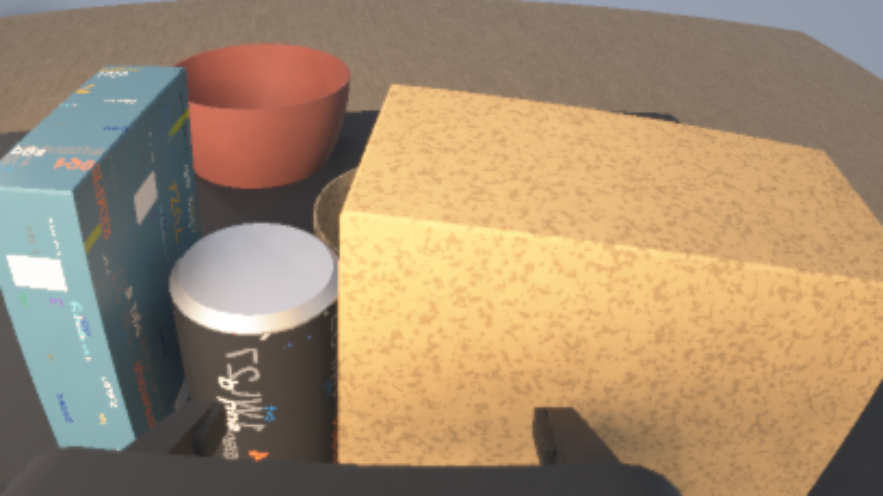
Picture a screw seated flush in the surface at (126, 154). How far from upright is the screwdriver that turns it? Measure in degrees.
90
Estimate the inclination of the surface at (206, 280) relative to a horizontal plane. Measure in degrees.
0
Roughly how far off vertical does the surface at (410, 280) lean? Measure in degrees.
0
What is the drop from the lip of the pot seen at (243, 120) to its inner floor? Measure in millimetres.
70
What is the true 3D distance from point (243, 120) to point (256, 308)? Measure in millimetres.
289
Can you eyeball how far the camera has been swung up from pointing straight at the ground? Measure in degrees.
56
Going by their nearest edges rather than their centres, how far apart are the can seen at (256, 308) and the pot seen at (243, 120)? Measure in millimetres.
224
